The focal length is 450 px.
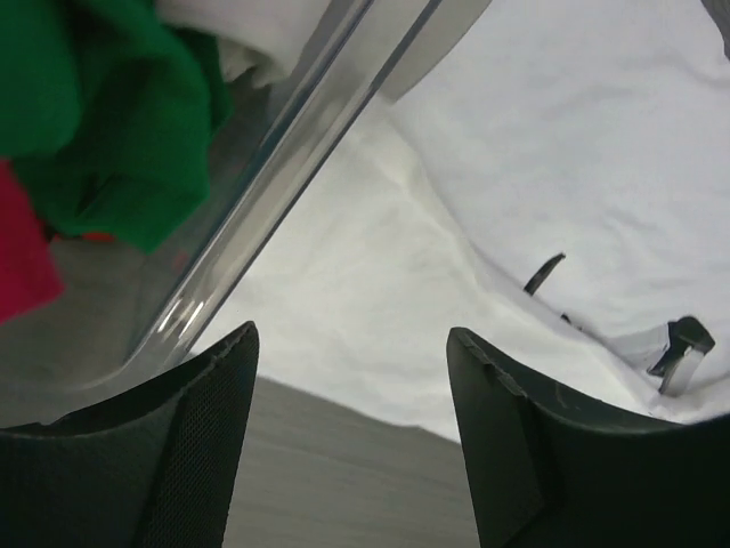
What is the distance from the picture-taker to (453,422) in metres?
0.359

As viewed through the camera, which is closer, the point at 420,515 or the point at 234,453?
the point at 234,453

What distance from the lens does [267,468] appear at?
1.055 feet

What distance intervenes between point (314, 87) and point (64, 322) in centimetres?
17.8

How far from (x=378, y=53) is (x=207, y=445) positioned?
197 millimetres

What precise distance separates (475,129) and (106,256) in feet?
0.685

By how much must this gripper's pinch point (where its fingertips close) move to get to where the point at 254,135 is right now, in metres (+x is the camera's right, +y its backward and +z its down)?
(-0.052, -0.072, -0.088)

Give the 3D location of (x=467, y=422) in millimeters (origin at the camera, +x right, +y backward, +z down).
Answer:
(28, -123, 40)

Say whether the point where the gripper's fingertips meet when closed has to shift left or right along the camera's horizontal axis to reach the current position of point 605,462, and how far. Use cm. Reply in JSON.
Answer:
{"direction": "right", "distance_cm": 3.4}

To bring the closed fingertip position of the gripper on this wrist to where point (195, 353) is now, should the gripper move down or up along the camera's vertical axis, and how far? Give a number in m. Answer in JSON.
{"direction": "down", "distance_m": 0.027}

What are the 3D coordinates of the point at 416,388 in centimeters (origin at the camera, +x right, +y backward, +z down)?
(3.7, -32.8, 8.2)

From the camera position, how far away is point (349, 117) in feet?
0.757

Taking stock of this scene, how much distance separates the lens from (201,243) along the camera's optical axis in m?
0.237

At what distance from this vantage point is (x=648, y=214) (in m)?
0.320

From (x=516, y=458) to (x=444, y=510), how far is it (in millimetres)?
371

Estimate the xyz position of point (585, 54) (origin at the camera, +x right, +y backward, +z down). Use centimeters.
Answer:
(12.6, -25.4, -12.7)

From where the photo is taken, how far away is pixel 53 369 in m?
0.243

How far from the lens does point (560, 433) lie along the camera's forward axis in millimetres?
68

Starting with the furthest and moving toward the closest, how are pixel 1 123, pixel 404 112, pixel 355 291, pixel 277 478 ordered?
pixel 277 478, pixel 355 291, pixel 404 112, pixel 1 123

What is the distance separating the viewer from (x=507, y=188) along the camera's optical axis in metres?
0.277

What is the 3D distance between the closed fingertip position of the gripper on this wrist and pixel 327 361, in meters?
0.152

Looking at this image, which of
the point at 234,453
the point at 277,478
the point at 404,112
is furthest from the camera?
the point at 277,478

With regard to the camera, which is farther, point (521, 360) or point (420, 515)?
point (420, 515)

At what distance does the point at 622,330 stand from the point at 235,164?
328 mm

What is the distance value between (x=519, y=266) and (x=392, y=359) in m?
0.108

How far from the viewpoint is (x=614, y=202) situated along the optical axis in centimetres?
30.6

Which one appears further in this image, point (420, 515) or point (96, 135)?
point (420, 515)
